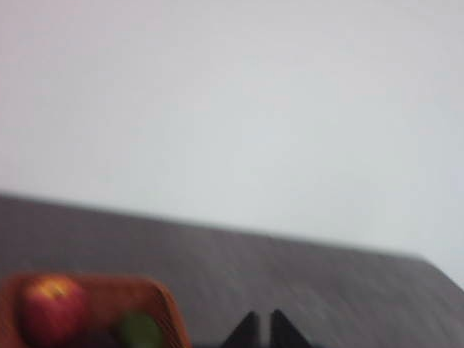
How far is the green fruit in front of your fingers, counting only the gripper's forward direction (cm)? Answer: 31.9
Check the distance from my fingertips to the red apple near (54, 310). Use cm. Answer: 41.6
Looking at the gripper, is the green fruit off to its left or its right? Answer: left
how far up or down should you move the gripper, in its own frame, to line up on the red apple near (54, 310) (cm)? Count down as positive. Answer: 18.5
